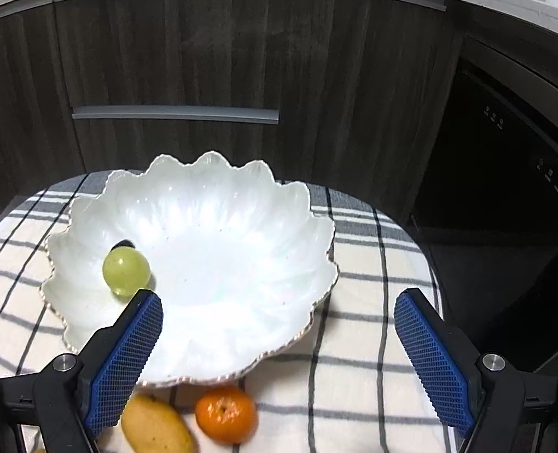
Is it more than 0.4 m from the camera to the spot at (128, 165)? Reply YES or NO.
YES.
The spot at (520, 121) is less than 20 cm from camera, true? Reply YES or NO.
NO.
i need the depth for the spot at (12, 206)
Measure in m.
Looks like 0.981 m.
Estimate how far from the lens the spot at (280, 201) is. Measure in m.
It's roughly 0.381 m from the lens.
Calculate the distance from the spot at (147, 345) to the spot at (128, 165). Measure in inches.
My estimate is 36.4 in.
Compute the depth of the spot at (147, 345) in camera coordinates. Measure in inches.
4.0 in.
